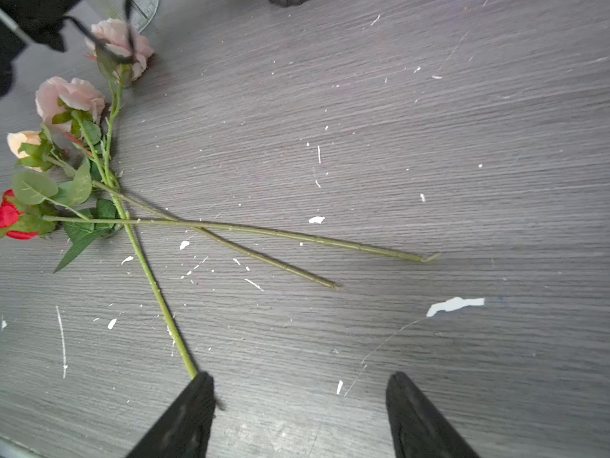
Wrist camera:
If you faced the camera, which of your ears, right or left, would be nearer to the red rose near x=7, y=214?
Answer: Right.
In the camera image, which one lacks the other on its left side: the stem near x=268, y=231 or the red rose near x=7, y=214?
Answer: The red rose.
